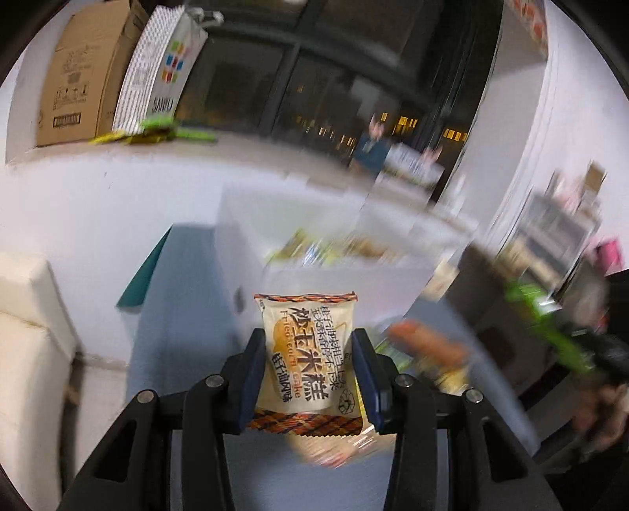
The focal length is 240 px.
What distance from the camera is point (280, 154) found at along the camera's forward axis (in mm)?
601

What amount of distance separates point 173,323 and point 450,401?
0.271m

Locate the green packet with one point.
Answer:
[550,326]

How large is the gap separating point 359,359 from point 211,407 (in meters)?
0.062

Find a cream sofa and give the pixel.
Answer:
[28,346]

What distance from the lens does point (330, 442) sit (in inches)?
6.89

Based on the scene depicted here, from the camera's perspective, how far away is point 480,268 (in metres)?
0.821

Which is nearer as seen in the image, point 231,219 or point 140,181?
point 231,219

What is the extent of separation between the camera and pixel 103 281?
0.422 m

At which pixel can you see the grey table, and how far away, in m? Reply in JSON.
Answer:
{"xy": [177, 334], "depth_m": 0.233}

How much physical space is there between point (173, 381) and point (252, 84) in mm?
968

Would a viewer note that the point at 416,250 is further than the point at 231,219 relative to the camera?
Yes

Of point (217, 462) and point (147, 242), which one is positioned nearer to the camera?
point (217, 462)

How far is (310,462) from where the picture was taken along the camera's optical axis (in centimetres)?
16.9

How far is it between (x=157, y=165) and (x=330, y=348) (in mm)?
421

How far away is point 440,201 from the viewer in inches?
33.39

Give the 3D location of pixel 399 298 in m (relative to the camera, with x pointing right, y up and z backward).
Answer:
(0.132, -0.039, -0.340)

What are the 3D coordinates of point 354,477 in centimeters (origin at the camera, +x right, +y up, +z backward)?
(4.2, -19.2, -16.4)

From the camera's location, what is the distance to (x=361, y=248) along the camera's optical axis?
0.402 metres

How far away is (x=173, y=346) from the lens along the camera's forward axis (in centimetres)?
22.0
